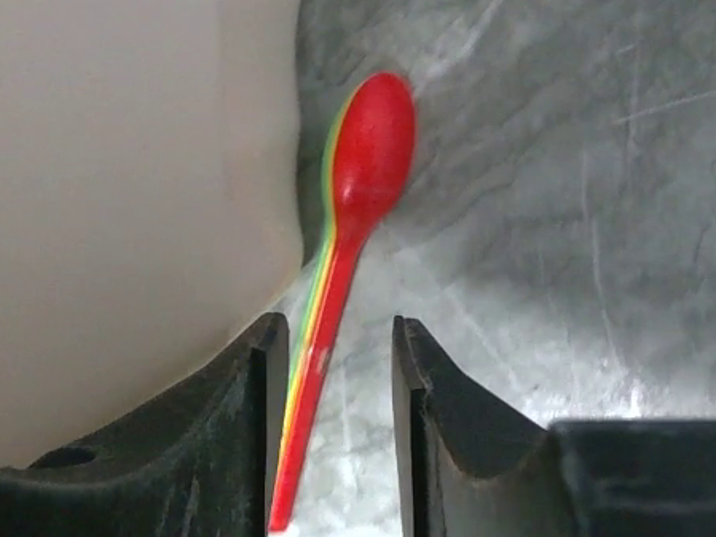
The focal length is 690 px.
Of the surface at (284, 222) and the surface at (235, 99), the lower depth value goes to the surface at (235, 99).
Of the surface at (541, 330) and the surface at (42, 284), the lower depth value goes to the surface at (42, 284).
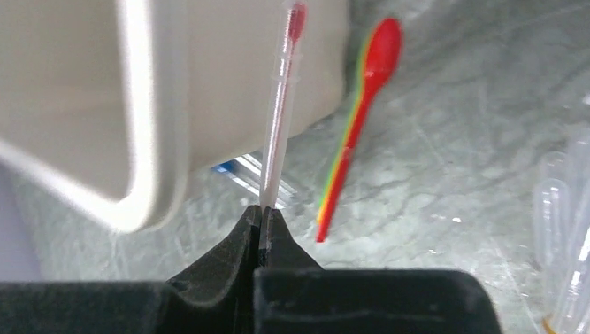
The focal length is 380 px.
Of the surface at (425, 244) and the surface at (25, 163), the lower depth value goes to the surface at (25, 163).
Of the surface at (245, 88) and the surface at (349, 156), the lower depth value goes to the surface at (245, 88).
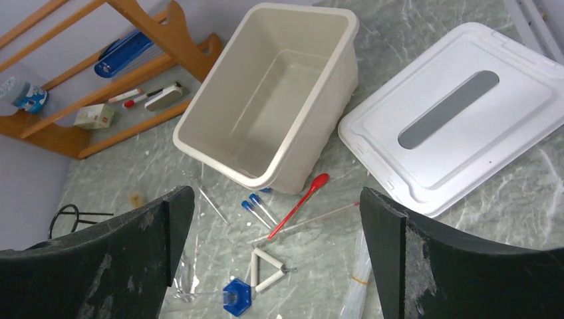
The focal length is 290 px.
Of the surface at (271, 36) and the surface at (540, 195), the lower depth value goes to the surface at (540, 195).
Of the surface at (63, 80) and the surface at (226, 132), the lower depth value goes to the surface at (226, 132).
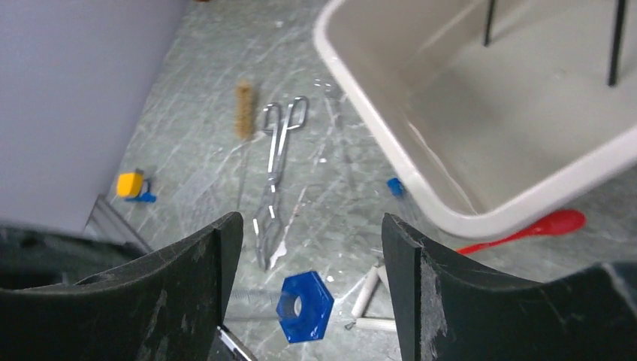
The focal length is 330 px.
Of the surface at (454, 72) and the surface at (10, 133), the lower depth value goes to the surface at (454, 72).
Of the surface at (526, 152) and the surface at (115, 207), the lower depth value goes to the surface at (526, 152).
